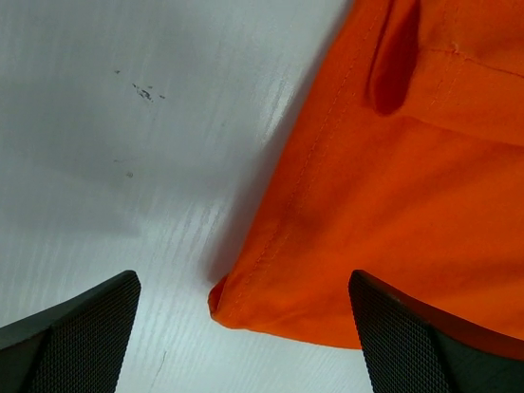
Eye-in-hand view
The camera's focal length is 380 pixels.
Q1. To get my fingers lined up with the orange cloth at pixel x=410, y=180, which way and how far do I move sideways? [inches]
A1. 3.3 in right.

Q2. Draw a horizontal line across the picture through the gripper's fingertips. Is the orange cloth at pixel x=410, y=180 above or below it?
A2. Above.

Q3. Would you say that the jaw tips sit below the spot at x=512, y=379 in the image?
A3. No.

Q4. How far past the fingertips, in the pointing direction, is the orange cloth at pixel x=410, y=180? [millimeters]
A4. Approximately 52 mm.

